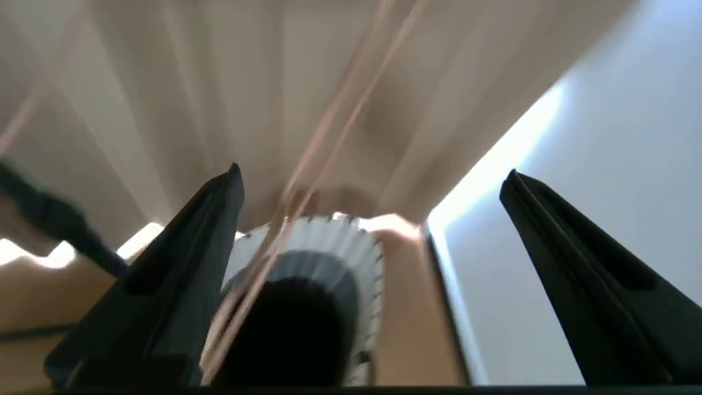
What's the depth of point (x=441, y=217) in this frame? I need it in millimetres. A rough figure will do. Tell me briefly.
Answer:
Point (x=441, y=217) sits 1217 millimeters from the camera.
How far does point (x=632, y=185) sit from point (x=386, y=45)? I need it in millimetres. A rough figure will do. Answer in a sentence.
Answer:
Measured in 3D, the distance from point (x=386, y=45) to point (x=632, y=185) is 493 millimeters.
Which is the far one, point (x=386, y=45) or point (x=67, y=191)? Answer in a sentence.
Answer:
Between point (x=386, y=45) and point (x=67, y=191), the object deeper in the scene is point (x=67, y=191).
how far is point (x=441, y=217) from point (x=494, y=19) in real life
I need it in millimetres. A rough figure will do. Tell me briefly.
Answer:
The Euclidean distance from point (x=494, y=19) to point (x=441, y=217) measures 730 millimeters.
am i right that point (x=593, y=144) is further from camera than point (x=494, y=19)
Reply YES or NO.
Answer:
YES
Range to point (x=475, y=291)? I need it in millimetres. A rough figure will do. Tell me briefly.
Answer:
The camera is separated from point (x=475, y=291) by 1066 millimeters.
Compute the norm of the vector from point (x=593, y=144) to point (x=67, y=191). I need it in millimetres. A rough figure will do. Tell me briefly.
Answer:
The straight-line distance between point (x=593, y=144) and point (x=67, y=191) is 1071 millimeters.
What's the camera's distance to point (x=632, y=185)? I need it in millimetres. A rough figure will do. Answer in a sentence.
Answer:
From the viewpoint of this photo, point (x=632, y=185) is 624 millimeters away.
